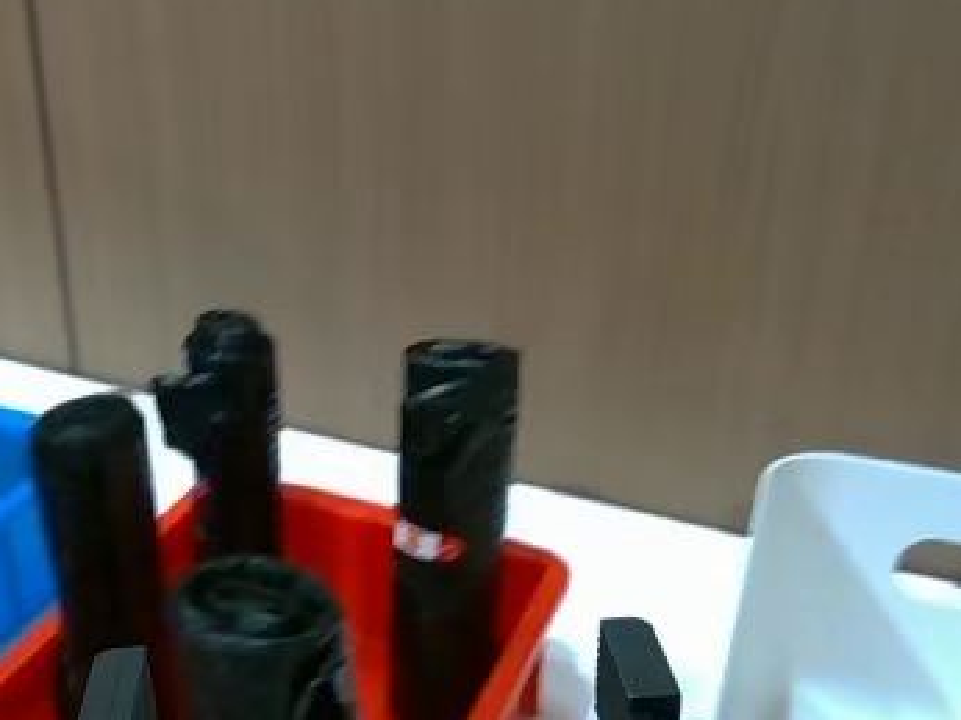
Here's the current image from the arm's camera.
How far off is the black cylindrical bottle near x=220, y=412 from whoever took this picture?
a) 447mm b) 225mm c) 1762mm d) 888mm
a) 447mm

